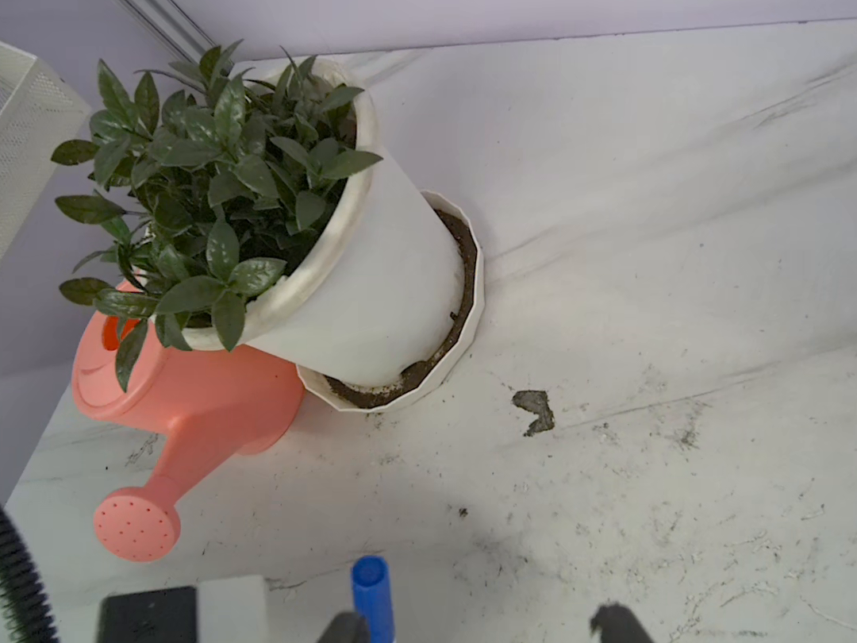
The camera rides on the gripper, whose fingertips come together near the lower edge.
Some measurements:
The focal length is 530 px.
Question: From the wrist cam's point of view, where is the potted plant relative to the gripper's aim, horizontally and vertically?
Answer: 4 inches to the left, 1 inch up

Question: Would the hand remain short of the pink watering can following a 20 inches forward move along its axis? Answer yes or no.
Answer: no

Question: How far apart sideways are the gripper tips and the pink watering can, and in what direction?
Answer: 7 inches to the left

